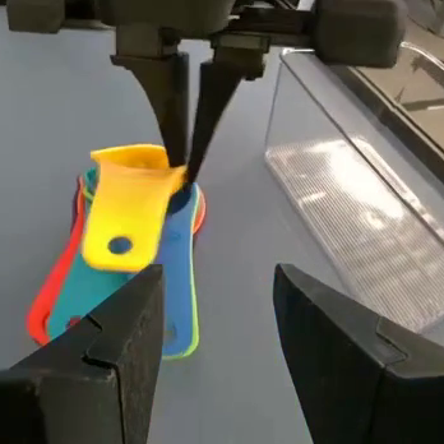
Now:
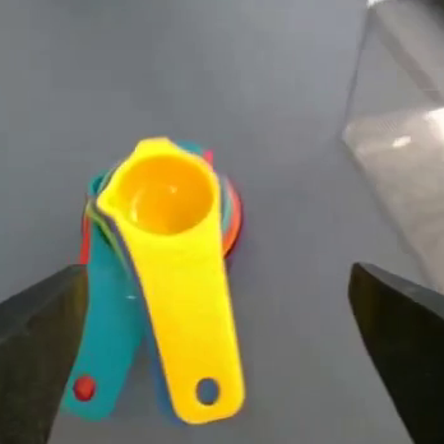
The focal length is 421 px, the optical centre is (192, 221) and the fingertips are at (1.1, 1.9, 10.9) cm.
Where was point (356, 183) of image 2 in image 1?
[275, 191]
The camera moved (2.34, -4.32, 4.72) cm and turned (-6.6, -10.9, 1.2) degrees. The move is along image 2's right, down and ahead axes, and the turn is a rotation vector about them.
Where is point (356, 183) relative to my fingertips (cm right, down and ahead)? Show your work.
Same point in image 1: (275, 191)
Lens distortion: small
With the camera's turn undone = (275, 191) rotated by (6.6, 10.9, -1.2) degrees = (363, 135)
Shift in y = 135 - 183 = -48 px
Pixels from centre = 135 - 221 = -86 px
Depth = (focal length × move down - pixels from centre × move ahead) / shift = (421 × (-4.32) - (-86) × 4.72) / (-48) = (-1818.72 - (-405.92)) / (-48) = -1412.8 / (-48) = 29.4 cm
Right of the camera = (x - centre x) × depth / focal length = (356 - 192) × 29.4 / 421 = 11.5 cm
Down from the camera = (y - centre y) × depth / focal length = (183 - 221) × 29.4 / 421 = -2.7 cm
From the fingertips = (right, down, depth) - fingertips = (11.5, -2.7, 29.4) - (1.1, 1.9, 10.9) = (10.4, -4.6, 18.5) cm
Would the fingertips close on that exact spot? no
